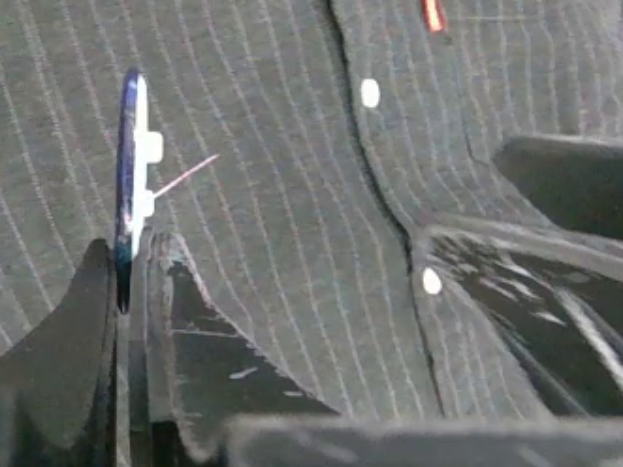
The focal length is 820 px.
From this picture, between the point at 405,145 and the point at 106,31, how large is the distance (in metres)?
0.149

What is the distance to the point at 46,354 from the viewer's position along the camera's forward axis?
89mm

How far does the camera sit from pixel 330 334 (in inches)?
13.07

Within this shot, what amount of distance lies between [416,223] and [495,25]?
0.103m

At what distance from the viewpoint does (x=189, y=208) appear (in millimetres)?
282

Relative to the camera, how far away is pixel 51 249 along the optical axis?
244mm

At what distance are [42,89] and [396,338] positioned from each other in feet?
0.608

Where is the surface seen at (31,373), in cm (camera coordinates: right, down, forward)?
(-2.9, 1.5, 8.4)

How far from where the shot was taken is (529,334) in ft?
0.689

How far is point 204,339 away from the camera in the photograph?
96mm

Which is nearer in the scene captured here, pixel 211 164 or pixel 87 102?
pixel 87 102

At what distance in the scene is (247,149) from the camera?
29.9 centimetres

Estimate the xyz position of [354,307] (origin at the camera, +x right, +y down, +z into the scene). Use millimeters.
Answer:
(15, 29, 340)

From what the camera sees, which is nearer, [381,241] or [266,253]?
[266,253]

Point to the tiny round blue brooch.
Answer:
[134,149]

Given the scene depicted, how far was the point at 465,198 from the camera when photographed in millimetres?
383

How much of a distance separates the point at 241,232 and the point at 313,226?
0.035m

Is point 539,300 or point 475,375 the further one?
point 475,375
